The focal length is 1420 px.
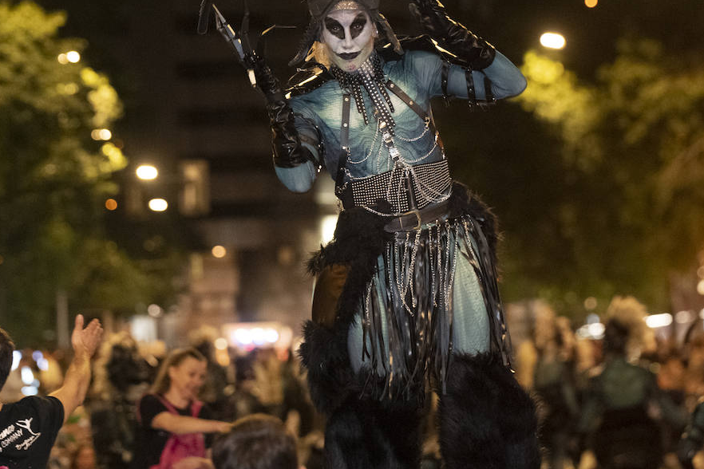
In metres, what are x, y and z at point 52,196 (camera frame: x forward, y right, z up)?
(30.04, -6.32, 0.80)

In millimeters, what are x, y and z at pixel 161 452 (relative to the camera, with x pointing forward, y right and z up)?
(9091, -1208, -1385)

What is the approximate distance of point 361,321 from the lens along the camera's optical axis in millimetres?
4587

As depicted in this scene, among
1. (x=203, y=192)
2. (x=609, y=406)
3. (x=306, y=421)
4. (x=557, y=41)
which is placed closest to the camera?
(x=609, y=406)

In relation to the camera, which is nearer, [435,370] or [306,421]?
[435,370]

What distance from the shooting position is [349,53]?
15.5 ft

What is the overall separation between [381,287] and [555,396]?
40.3 feet

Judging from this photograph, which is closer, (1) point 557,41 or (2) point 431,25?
(2) point 431,25

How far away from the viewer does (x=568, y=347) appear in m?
18.3

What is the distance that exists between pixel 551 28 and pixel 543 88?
7.07 feet

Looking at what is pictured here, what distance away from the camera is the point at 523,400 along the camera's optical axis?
14.9 feet

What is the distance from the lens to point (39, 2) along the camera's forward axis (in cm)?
3528

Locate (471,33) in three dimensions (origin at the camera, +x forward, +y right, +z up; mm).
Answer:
(4640, 392, 663)

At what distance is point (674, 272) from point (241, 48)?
2928 cm

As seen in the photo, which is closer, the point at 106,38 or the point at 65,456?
the point at 65,456

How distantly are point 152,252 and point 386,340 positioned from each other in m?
48.4

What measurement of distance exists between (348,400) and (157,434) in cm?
478

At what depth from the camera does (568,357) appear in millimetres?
18214

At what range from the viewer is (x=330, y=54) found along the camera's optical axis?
189 inches

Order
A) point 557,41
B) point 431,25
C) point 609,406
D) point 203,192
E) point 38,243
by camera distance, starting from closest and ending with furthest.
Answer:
point 431,25
point 609,406
point 557,41
point 38,243
point 203,192

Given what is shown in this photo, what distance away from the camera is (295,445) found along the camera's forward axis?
410cm

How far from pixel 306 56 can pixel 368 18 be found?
0.97 feet

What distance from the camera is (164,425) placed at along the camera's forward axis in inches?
350
